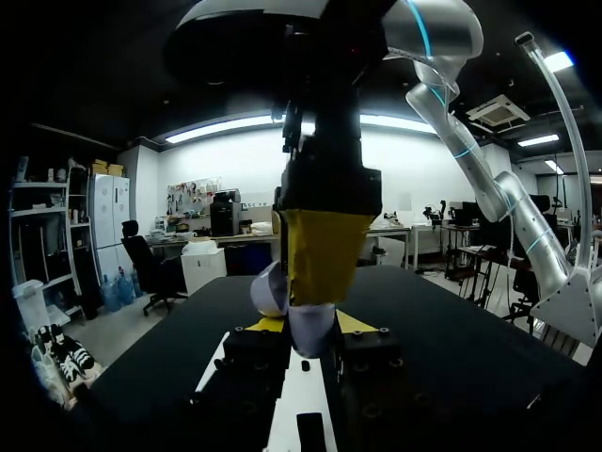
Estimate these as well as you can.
The picture puts the point at (x=426, y=183) at a depth of ten feet.
Going straight from the point at (x=426, y=183) to the case at (x=303, y=326) covers twelve feet.
The real-world distance between the point at (x=277, y=147) and the point at (x=230, y=193) is approximately four feet.
The picture puts the point at (x=277, y=147) at a depth of ten feet.
Of the pair the case at (x=303, y=326) and the point at (x=243, y=103), the one farther out is the point at (x=243, y=103).
The z-distance from the camera to the point at (x=230, y=193) is nine feet.
